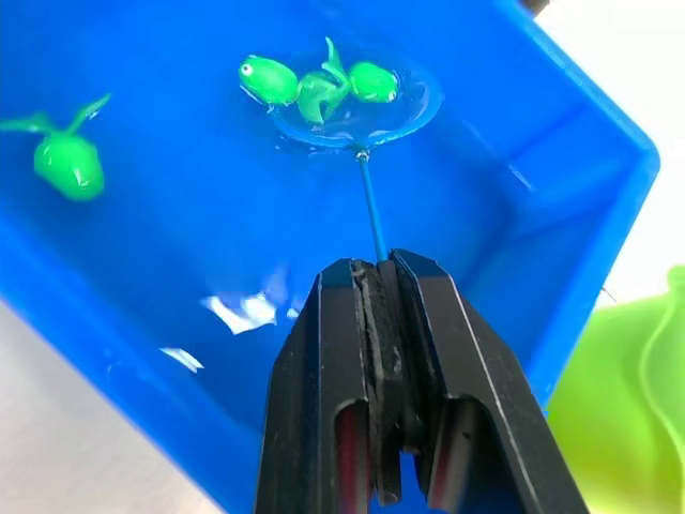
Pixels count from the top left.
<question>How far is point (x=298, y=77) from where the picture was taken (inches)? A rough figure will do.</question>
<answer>Approximately 7in.</answer>
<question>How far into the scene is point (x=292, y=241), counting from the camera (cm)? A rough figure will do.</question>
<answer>Approximately 17cm.</answer>
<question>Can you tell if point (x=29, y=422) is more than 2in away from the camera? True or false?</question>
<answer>True.</answer>
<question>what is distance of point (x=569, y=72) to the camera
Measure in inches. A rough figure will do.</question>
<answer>Approximately 7in.</answer>
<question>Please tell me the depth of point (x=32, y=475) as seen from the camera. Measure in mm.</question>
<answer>Approximately 128mm.</answer>
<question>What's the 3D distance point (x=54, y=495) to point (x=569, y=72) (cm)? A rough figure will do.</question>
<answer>Approximately 24cm.</answer>
